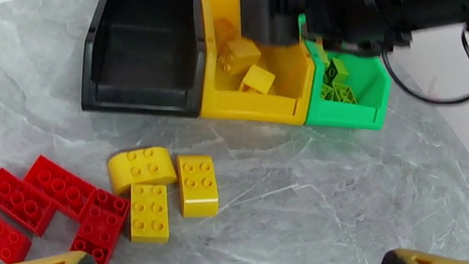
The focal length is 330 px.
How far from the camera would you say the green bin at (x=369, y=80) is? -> Around 42.3 cm.
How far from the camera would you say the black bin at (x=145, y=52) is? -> Around 40.2 cm.
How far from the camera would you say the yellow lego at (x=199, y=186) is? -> Around 29.1 cm.
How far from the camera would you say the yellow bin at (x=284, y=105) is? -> Around 35.8 cm.
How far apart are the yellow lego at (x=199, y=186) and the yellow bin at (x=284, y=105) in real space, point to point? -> Estimated: 13.1 cm.
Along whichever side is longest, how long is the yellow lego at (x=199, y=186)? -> It comes to about 5.8 cm.
